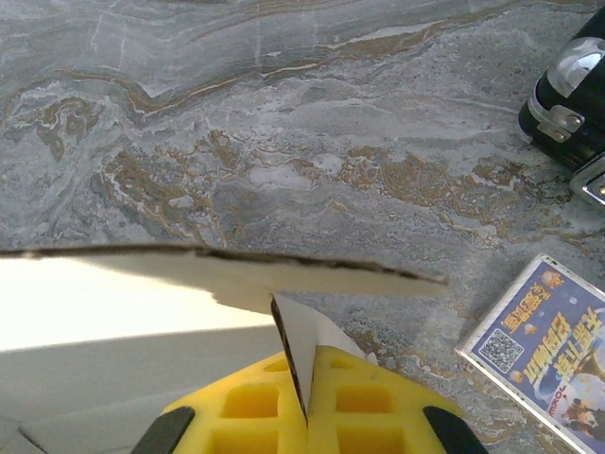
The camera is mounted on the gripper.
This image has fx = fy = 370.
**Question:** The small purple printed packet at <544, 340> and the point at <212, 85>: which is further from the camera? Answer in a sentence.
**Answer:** Between the small purple printed packet at <544, 340> and the point at <212, 85>, the more distant from the lens is the point at <212, 85>.

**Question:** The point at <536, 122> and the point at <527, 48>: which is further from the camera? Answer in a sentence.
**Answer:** Between the point at <536, 122> and the point at <527, 48>, the more distant from the lens is the point at <527, 48>.

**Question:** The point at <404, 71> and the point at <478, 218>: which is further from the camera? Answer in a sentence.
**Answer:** Between the point at <404, 71> and the point at <478, 218>, the more distant from the lens is the point at <404, 71>.

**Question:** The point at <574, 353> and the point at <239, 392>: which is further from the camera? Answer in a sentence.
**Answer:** Between the point at <574, 353> and the point at <239, 392>, the more distant from the lens is the point at <574, 353>.

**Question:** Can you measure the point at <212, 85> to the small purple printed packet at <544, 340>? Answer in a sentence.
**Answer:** The point at <212, 85> and the small purple printed packet at <544, 340> are 237 mm apart.

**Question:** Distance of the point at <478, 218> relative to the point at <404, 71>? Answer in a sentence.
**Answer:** The 3D distance between the point at <404, 71> and the point at <478, 218> comes to 99 mm.

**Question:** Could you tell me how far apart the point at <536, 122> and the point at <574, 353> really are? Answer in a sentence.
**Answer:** Measured in 3D, the distance from the point at <536, 122> to the point at <574, 353> is 103 mm.

